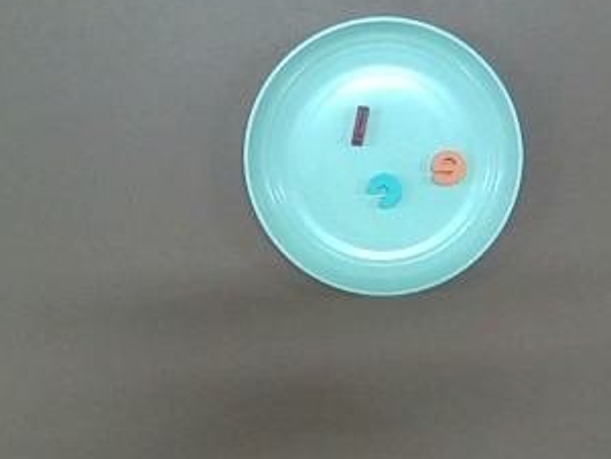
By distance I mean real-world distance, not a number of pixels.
**Measure point (122, 191) to point (490, 457), straight line.**
352 mm

**distance camera point (447, 208)**
577 mm

**Estimate how far from the lens point (386, 232) is.**
582 mm

**Please tell me the depth of point (9, 395) as seen from the camera.**
621 mm

**please estimate depth for point (492, 104)**
553 mm

